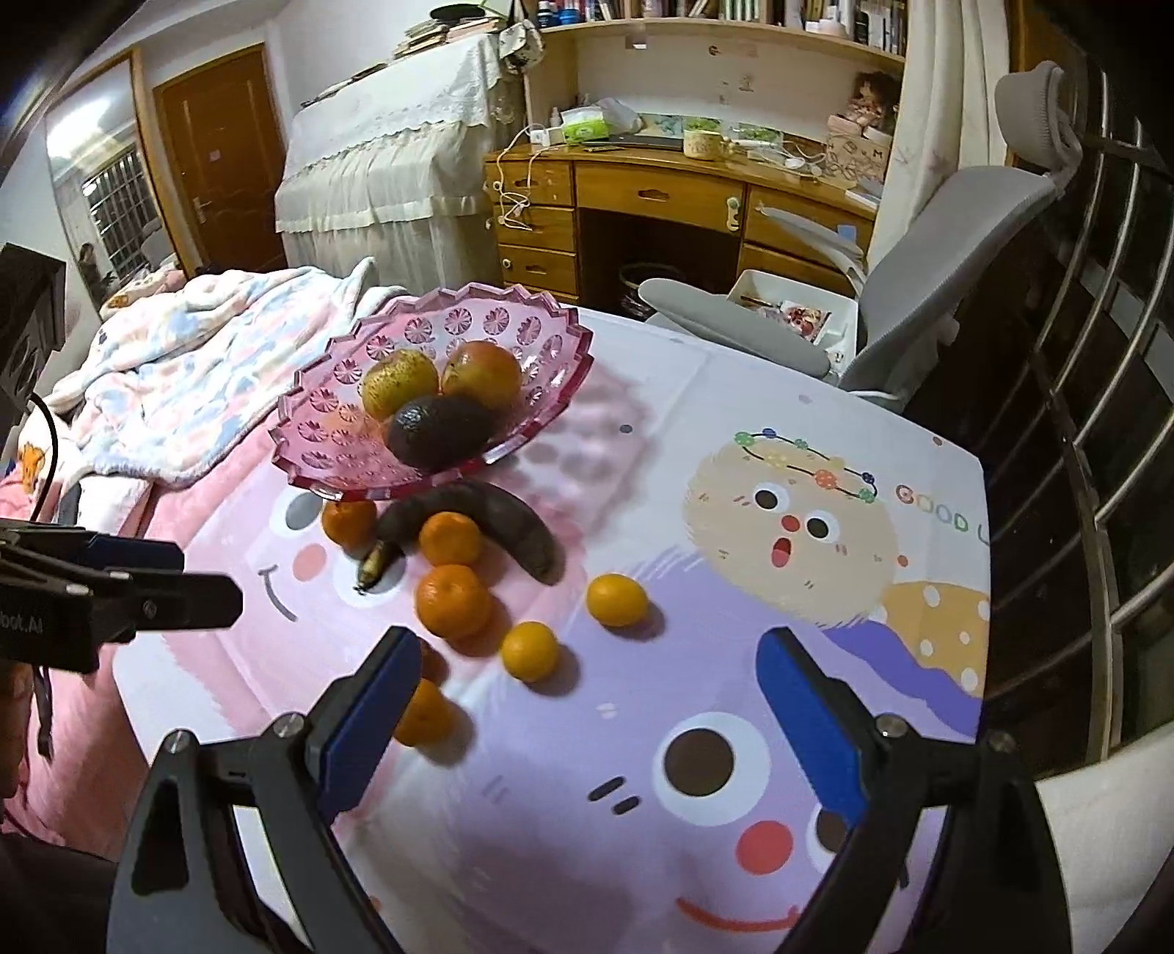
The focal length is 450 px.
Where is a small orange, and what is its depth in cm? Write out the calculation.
Position in the image: (530, 650)
Edges: (509, 630), (552, 673)
Span in pixels = √((552 − 509)² + (673 − 630)²) = 61 px
Actual span ≈ 3.4 cm
Depth = focal length × actual span ÷ span in pixels = 450 × 3.4 ÷ 61 = 25.1 cm
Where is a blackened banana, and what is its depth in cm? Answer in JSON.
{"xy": [507, 525], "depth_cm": 28.8}
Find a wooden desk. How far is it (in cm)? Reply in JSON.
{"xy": [661, 191], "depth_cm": 94.2}
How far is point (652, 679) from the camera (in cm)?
24.6
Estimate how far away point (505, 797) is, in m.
0.207
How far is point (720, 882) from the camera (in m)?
0.169
